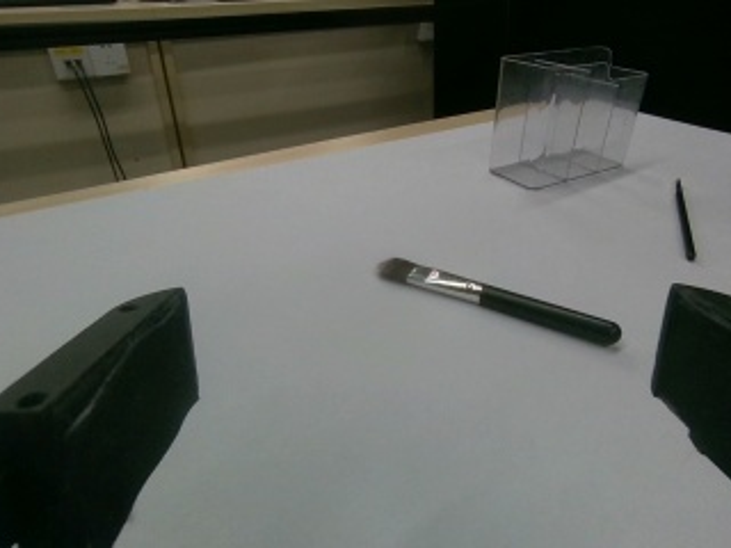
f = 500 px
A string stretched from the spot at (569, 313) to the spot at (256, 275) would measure one hundred eighty-four millimetres.
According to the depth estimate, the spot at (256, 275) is three hundred eleven millimetres from the camera.
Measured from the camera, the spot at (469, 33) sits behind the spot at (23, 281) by one thousand thirty-five millimetres.
